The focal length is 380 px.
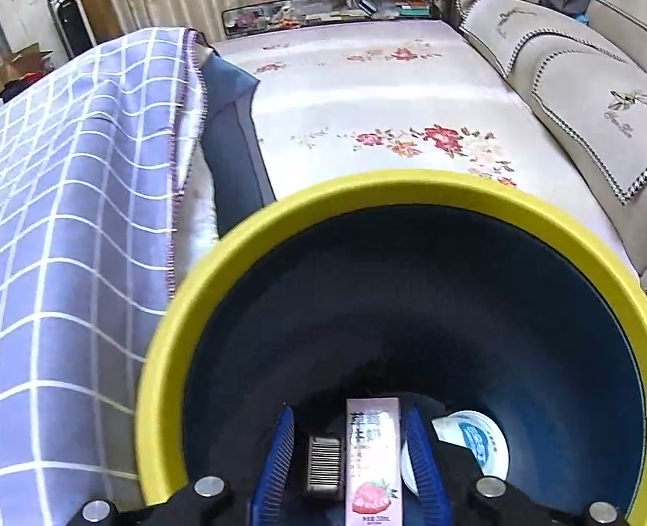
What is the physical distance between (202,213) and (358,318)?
0.412ft

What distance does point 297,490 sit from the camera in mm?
265

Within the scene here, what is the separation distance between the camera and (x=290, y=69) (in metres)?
1.478

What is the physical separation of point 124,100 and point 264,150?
2.792 feet

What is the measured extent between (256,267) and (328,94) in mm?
1241

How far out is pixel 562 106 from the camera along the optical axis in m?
0.865

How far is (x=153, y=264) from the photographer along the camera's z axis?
0.632ft

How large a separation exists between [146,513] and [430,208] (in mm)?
184

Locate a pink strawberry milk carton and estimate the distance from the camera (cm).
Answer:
[374, 466], 28.2 cm

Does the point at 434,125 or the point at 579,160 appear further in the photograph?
the point at 434,125

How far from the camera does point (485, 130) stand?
1044 mm

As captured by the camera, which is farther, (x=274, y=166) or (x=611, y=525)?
(x=274, y=166)

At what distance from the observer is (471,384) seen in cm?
26.3

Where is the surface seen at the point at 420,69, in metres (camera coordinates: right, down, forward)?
(0.368, -0.790, 1.360)

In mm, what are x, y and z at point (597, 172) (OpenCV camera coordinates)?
(672, -258, 763)

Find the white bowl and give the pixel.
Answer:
(474,441)

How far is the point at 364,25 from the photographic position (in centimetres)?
180.0

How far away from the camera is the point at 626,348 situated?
0.445 ft

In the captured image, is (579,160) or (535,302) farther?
(579,160)
